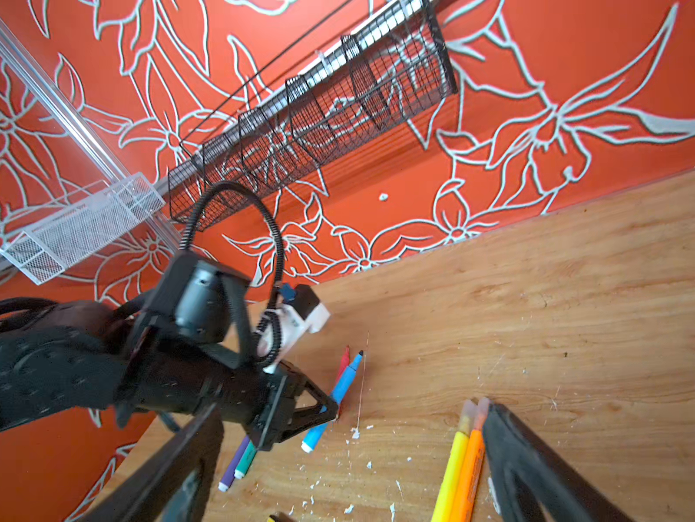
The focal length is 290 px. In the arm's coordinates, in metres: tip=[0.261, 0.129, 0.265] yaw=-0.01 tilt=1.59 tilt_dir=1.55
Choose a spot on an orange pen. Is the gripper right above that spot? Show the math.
Orange pen: pixel (474, 455)
Where the gripper would land: below the picture
Gap right in the picture ≈ 0.002 m
Gap up in the picture ≈ 0.114 m
Picture right, in the arm's axes = (cos(yaw), sin(yaw)) = (cos(-0.01), sin(-0.01)) = (1.000, -0.010)
Picture up, in the arm's axes = (-sin(yaw), cos(yaw)) = (0.010, 1.000)
Move = gap right × picture right + gap up × picture up = 0.002 × (1.000, -0.010) + 0.114 × (0.010, 1.000) = (0.003, 0.114) m
New position = tip + move = (0.261, 0.129) + (0.003, 0.114) = (0.264, 0.243) m
Length of the move = √(0.003² + 0.114²) = 0.114 m
Lined up (within 0.02 m)? 0.114 ≥ 0.02, so no
